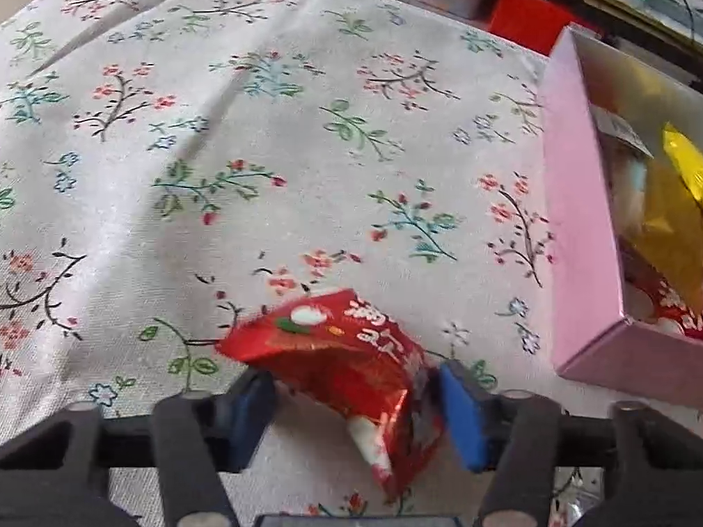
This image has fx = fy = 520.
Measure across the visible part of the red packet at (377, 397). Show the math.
Physical size ≈ 6.2 cm
Opposite edges: (274, 309), (435, 446)
Size in pixels = √((435 − 274)² + (446 − 309)²) = 211 px
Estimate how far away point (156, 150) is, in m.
0.206
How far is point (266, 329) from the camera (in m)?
0.143
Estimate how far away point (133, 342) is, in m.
0.158
